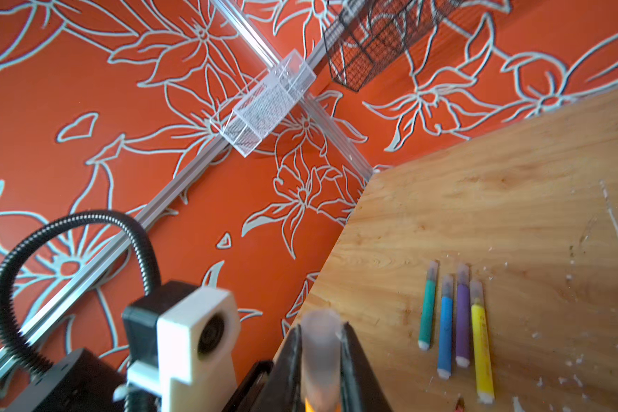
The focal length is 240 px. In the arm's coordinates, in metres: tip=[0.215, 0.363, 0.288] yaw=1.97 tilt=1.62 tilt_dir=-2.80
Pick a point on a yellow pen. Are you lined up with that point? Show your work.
Yellow pen: at (479, 323)
Spot straight below the gripper: (318, 337)
Offset right in the picture ≈ 0.028 m
Offset up in the picture ≈ 0.148 m
Picture right, in the arm's axes = (cos(yaw), sin(yaw)) = (cos(1.97), sin(1.97)) = (-0.389, 0.921)
Picture up, in the arm's axes = (-sin(yaw), cos(yaw)) = (-0.921, -0.389)
Move = offset right * picture right + offset up * picture up = 0.028 * (-0.389, 0.921) + 0.148 * (-0.921, -0.389) = (-0.147, -0.032) m
Goal = tip + move = (0.215, 0.363) + (-0.147, -0.032) = (0.068, 0.331) m
Length of the move = sqrt((-0.147)^2 + (-0.032)^2) = 0.150 m
Lined up (within 0.02 m)? 0.150 >= 0.02, so no
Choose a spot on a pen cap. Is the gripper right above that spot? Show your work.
Pen cap: at (474, 285)
Spot straight below the gripper: (318, 337)
Offset right in the picture ≈ 0.052 m
Offset up in the picture ≈ 0.195 m
Picture right, in the arm's axes = (cos(yaw), sin(yaw)) = (cos(1.97), sin(1.97)) = (-0.389, 0.921)
Picture up, in the arm's axes = (-sin(yaw), cos(yaw)) = (-0.921, -0.389)
Move = offset right * picture right + offset up * picture up = 0.052 * (-0.389, 0.921) + 0.195 * (-0.921, -0.389) = (-0.200, -0.028) m
Goal = tip + move = (0.215, 0.363) + (-0.200, -0.028) = (0.015, 0.335) m
Length of the move = sqrt((-0.200)^2 + (-0.028)^2) = 0.202 m
Lined up (within 0.02 m)? 0.202 >= 0.02, so no
